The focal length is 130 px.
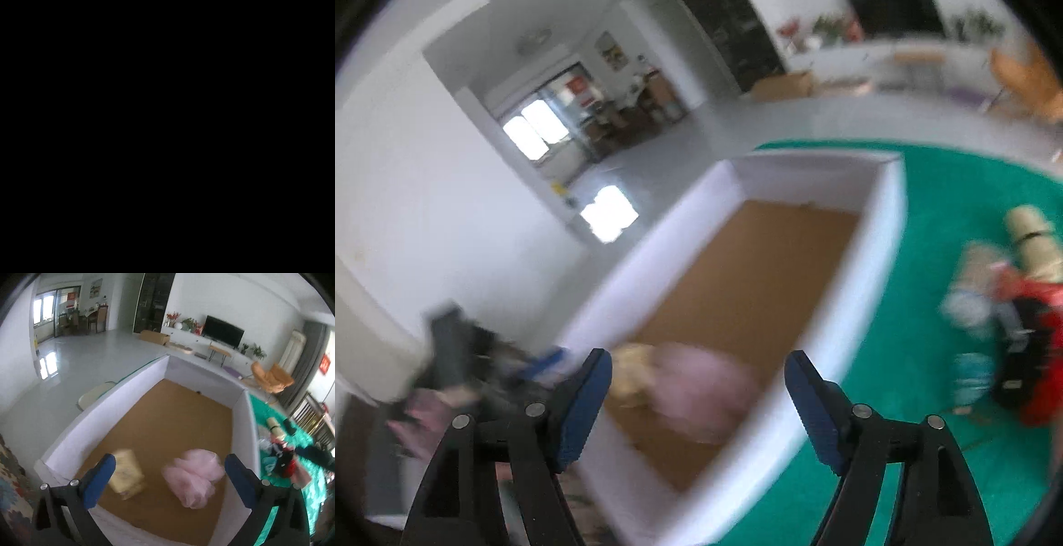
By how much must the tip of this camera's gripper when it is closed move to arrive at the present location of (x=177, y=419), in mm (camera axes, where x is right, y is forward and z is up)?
(21, 216, 30)

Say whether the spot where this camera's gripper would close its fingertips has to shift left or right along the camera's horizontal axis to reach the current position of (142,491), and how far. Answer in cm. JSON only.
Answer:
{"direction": "left", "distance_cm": 4.9}

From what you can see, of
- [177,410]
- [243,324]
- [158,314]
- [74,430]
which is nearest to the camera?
[74,430]

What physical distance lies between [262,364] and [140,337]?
2907mm

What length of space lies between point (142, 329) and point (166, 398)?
127.24 inches

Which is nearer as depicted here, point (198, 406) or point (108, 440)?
point (108, 440)

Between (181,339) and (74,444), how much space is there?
297.5cm

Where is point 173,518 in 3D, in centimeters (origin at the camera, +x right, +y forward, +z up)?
(0.8, 17.7, -17.8)

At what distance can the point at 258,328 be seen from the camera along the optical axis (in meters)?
1.767

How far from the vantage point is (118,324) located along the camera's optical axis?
305.8 cm

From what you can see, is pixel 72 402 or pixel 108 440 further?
pixel 72 402

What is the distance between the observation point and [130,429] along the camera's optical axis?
28.8 centimetres

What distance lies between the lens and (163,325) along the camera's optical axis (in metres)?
2.462

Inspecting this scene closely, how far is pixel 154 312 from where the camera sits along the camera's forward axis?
2322 mm

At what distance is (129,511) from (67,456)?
0.457 ft

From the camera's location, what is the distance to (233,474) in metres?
0.087

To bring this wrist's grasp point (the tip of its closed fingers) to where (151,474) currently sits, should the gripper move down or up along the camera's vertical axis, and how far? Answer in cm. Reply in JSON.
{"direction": "down", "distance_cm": 7.4}

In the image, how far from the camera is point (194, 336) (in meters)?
2.360

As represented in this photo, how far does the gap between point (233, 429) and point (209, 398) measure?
5.84 inches

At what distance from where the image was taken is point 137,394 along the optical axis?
33.7 cm

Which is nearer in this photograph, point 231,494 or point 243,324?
point 231,494

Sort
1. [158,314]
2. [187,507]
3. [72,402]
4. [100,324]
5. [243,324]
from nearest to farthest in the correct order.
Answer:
1. [187,507]
2. [72,402]
3. [243,324]
4. [158,314]
5. [100,324]

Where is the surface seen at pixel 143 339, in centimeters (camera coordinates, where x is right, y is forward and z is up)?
(-59.7, 250.2, 177.8)

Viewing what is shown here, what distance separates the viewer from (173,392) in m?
0.423

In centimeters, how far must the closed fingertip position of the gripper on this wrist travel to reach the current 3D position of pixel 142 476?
12.9

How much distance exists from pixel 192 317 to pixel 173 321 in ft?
1.480

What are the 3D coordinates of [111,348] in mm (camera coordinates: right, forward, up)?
(-1138, 2082, 1338)
